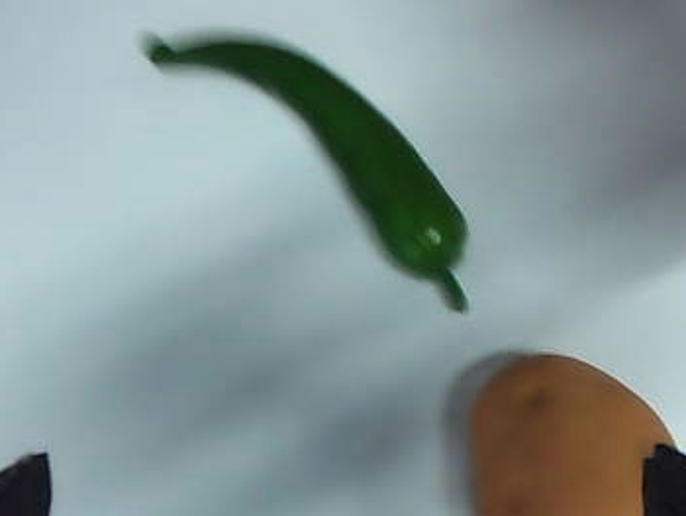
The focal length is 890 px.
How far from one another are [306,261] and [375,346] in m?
0.046

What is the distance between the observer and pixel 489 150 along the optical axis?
0.364 meters

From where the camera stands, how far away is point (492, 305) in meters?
0.346

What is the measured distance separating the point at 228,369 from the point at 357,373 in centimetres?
5.2

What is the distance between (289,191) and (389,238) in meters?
0.060

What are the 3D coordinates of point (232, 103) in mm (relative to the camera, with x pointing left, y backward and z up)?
(48, -389, 67)

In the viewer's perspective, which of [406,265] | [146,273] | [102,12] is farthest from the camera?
[102,12]

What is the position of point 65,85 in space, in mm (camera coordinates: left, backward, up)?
(122, -397, 76)

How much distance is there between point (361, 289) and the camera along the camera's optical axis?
357 millimetres

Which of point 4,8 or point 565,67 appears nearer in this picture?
point 565,67

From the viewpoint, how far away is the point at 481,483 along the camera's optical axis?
29.2cm

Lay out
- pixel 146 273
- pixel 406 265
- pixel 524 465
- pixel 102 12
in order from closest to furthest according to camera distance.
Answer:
pixel 524 465
pixel 406 265
pixel 146 273
pixel 102 12

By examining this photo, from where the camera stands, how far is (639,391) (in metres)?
0.331

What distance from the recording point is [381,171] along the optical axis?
34.0 centimetres

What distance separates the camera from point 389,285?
14.01 inches

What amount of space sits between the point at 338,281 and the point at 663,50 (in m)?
0.162

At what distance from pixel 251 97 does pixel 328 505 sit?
6.93 inches

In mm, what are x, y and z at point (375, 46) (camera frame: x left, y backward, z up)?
(-14, -388, 91)

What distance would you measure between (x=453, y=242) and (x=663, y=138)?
0.328 ft

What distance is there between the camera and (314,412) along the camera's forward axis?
34.2 centimetres

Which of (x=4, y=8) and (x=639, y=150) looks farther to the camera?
(x=4, y=8)

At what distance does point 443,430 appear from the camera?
0.334 m
